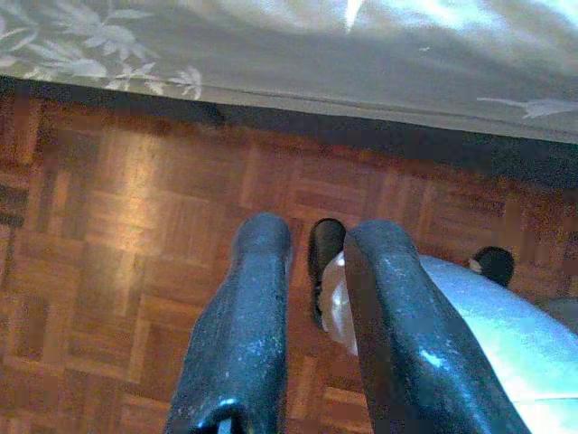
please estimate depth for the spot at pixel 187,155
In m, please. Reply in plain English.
The camera is separated from the spot at pixel 187,155 by 0.667 meters.
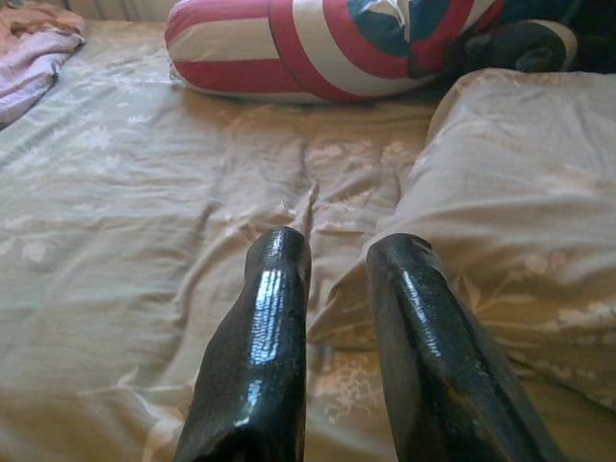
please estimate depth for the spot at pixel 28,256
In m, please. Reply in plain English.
The camera is separated from the spot at pixel 28,256 by 0.456 meters.
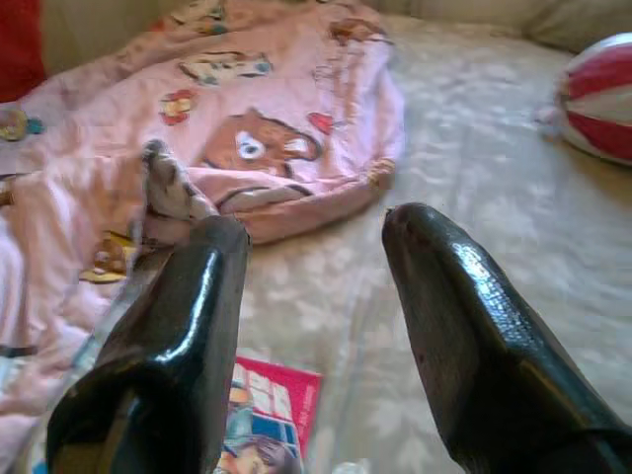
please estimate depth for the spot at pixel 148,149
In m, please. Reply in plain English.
The camera is separated from the spot at pixel 148,149 by 0.461 meters.
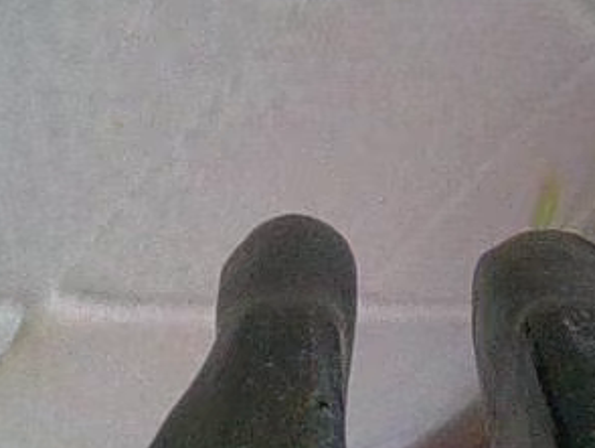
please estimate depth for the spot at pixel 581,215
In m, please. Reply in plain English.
The camera is separated from the spot at pixel 581,215 by 0.302 meters.
